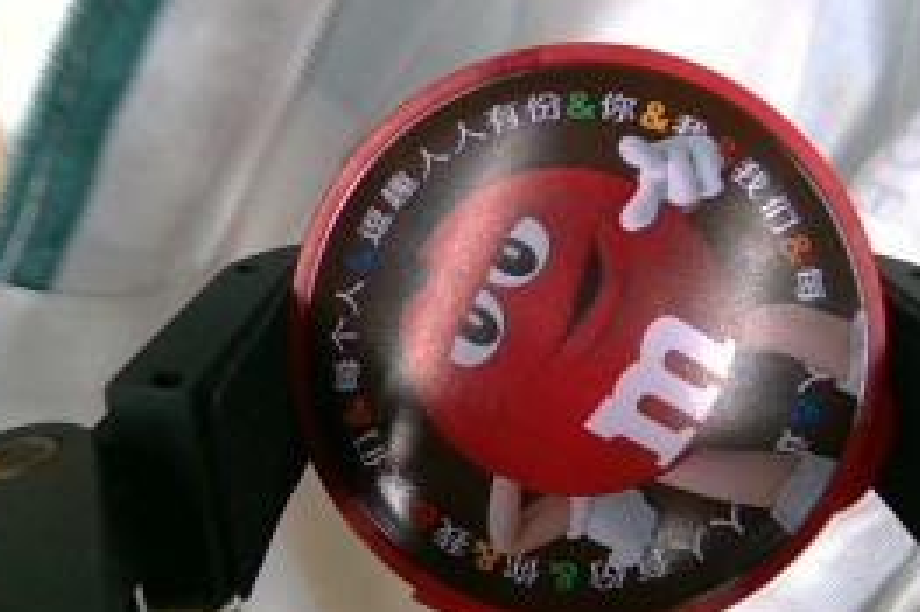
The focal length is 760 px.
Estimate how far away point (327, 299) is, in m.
0.078
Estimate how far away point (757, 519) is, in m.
0.074
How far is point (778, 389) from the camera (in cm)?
7.4
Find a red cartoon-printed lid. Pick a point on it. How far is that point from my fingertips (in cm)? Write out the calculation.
Where the fingertips would meet: pixel (592, 310), depth ≈ 11.2 cm
Red cartoon-printed lid: pixel (589, 309), depth ≈ 7.4 cm
Ahead = object depth − fingertip depth = 7.4 − 11.2 = -3.8 cm
Right of the fingertips ≈ -0.4 cm
Down from the fingertips ≈ -0.1 cm
Total distance = √(ahead² + right² + down²) = √((-3.8)² + (-0.4)² + (-0.1)²) = 3.8 cm
